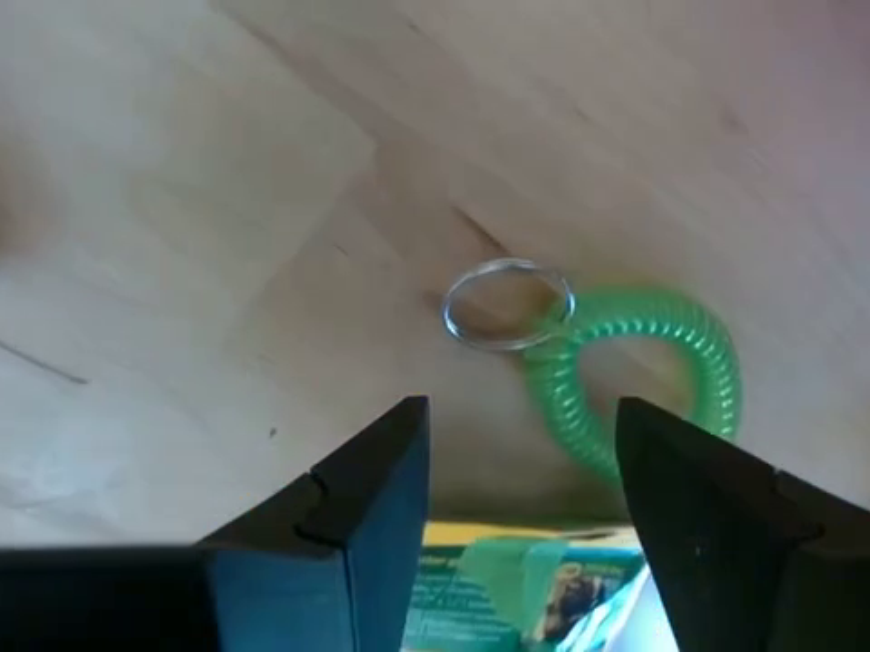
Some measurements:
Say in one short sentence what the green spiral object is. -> It is a coiled plastic wristband keychain.
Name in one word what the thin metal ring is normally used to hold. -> Keys
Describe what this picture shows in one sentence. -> A gripper's two dark jaws reach over a pale wooden surface where a green plastic coil with a metal ring lies next to a colourful printed package.
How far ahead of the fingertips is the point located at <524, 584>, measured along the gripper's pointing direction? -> about 0.7 centimetres
